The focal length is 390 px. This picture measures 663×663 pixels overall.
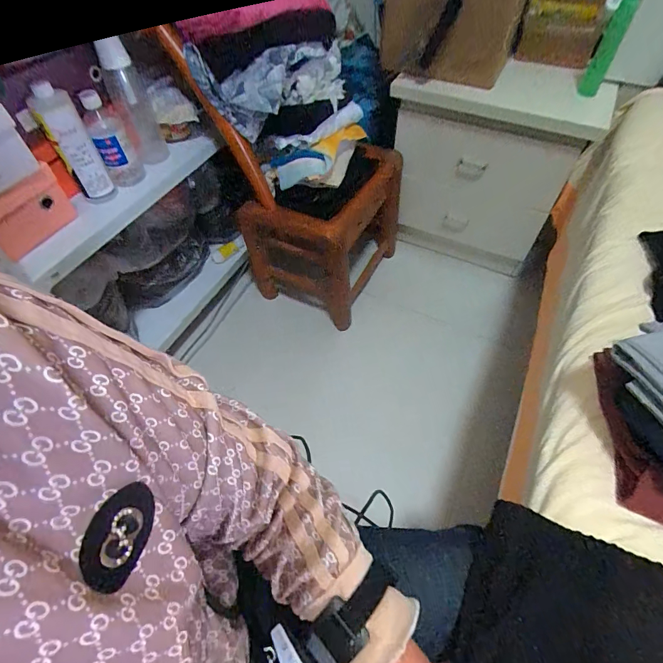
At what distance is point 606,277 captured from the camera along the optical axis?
0.606 m

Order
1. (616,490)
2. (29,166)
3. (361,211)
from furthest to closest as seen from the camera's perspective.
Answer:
(361,211), (29,166), (616,490)

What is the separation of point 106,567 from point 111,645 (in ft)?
0.086

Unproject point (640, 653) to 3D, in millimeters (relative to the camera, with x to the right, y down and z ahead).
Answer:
(268, 279, 341)

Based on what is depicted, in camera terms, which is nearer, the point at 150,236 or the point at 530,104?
the point at 150,236

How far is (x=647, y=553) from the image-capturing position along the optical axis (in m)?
0.386

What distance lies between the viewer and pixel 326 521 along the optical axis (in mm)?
309

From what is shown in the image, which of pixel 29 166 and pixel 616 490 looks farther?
pixel 29 166

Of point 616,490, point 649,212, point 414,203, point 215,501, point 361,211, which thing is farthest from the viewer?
point 414,203

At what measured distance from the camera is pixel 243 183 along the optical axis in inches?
37.49

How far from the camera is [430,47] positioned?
34.96 inches

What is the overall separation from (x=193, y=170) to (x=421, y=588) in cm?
94.9

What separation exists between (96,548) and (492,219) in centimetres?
122.5

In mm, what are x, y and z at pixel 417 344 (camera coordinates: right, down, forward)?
(324, 51, 1492)

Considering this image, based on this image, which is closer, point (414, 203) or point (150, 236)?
point (150, 236)

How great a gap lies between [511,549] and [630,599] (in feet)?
0.340

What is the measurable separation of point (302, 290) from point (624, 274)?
76.6 centimetres

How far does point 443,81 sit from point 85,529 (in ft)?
3.838

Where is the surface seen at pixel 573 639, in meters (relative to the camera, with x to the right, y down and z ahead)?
(0.218, 0.278, 0.355)

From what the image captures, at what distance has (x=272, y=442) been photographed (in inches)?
11.74

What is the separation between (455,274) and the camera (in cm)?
132.5

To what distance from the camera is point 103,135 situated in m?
0.688

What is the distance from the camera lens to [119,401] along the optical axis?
183mm
